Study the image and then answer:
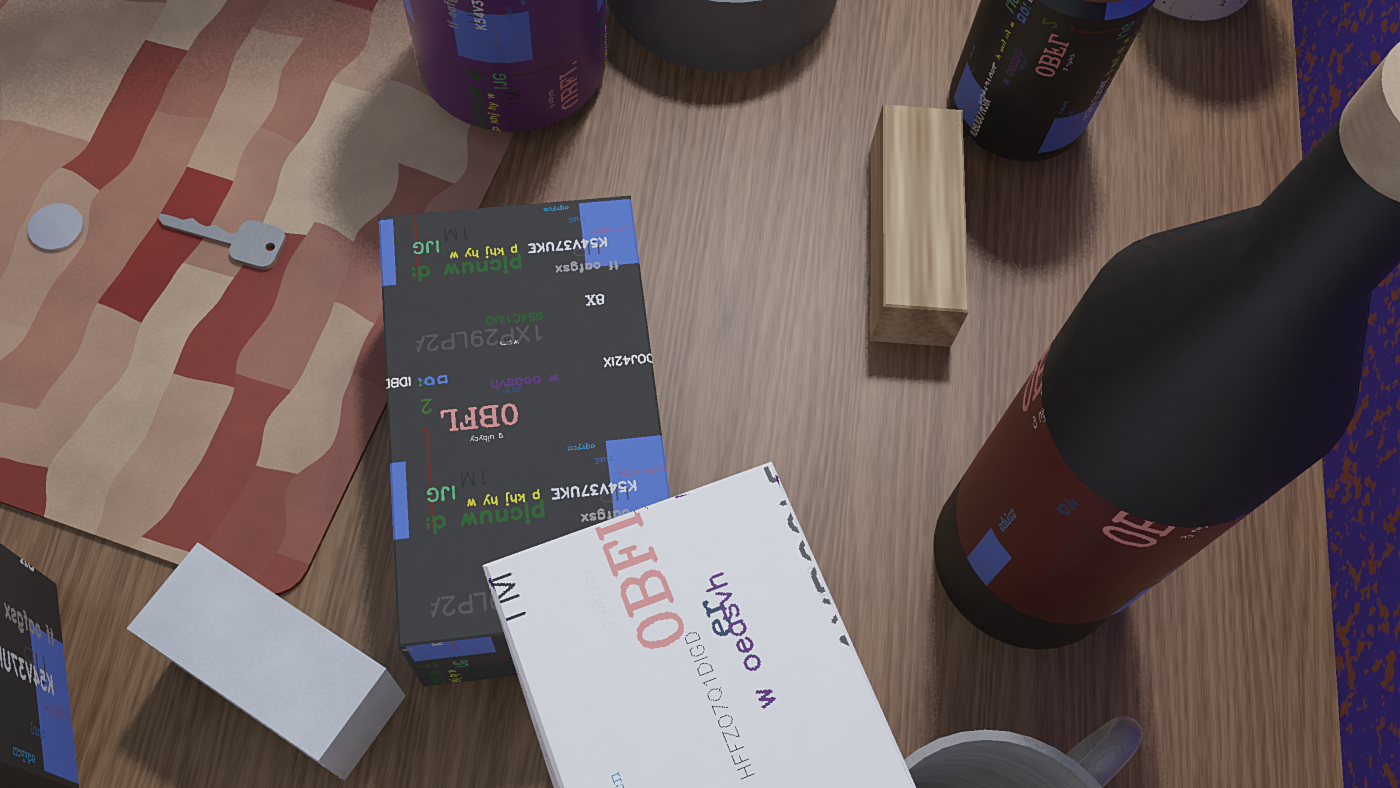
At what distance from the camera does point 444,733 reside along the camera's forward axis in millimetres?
499

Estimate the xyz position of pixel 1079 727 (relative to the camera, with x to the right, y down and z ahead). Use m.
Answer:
(0.142, 0.125, 0.512)

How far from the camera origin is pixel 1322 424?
0.34 meters

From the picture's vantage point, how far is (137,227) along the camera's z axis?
22.49 inches

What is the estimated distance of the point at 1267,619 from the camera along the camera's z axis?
1.748 ft

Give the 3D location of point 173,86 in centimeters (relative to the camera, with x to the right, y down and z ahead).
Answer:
(-23.0, -13.5, 60.0)

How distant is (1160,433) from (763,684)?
0.509 ft

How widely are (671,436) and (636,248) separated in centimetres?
8.4

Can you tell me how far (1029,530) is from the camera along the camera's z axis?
0.44 metres

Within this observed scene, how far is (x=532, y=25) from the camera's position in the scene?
53.2cm

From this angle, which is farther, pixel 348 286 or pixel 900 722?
pixel 348 286

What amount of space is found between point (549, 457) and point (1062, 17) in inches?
10.03

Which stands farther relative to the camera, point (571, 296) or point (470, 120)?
point (470, 120)

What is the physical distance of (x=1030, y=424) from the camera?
41.0 cm

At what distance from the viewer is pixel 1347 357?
0.33 meters

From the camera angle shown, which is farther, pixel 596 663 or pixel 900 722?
pixel 900 722

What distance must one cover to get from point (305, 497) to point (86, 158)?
0.19 meters

